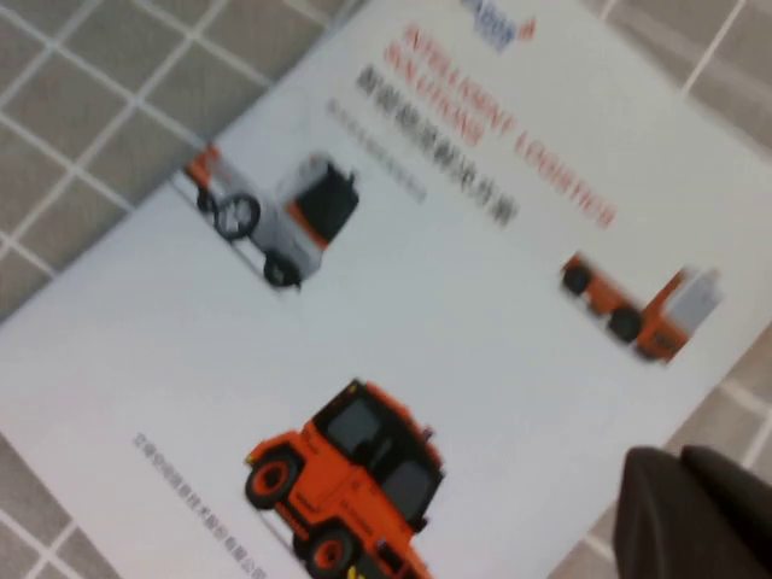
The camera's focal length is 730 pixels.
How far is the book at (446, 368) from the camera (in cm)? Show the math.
Physical size ≈ 21.2 cm
Edges: (231, 128), (589, 528)
Size in pixels = sqrt((589 - 231)^2 + (528 - 128)^2) = 537 px
Depth = focal length * physical size / size in pixels = 730 * 21.2 / 537 = 28.8 cm
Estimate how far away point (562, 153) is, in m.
0.31
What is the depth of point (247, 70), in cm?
32.0
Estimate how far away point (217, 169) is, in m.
0.30
